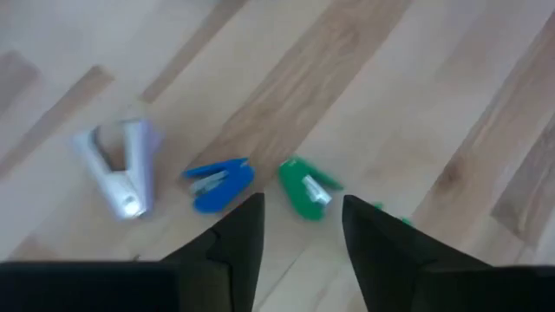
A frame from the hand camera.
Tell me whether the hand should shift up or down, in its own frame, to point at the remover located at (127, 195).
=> Down
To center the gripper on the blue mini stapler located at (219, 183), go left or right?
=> Left
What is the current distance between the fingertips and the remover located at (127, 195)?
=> ~110 mm
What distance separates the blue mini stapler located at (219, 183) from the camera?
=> ~161 mm
